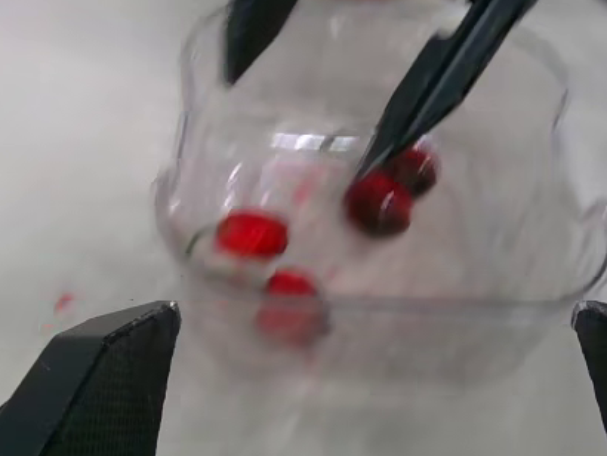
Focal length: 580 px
[INFO] closest to lens, the spot at (391,409) or the spot at (407,202): the spot at (391,409)
[INFO] the spot at (401,136) or the spot at (412,361) in front: the spot at (401,136)
[INFO] which farther the spot at (45,317) or the spot at (36,407): the spot at (45,317)
[INFO] the spot at (391,139) z-depth: 0.193 m
